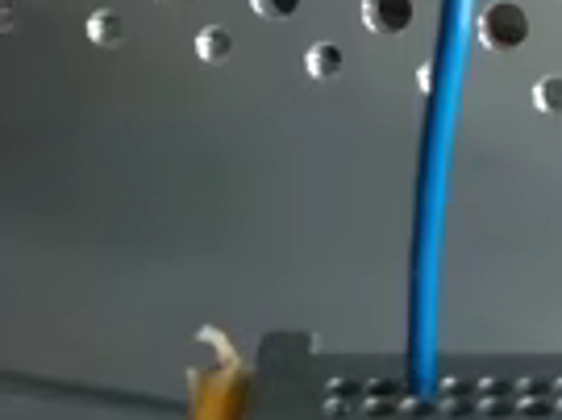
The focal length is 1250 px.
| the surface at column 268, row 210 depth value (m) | 0.226 |
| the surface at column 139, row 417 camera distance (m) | 0.242 |
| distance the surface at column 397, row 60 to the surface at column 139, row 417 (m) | 0.085 |
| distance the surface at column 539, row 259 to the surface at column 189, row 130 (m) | 0.066 |
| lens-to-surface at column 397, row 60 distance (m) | 0.213 |
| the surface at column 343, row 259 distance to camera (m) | 0.224 |
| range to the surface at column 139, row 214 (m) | 0.233 |
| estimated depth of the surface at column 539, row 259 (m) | 0.213 |
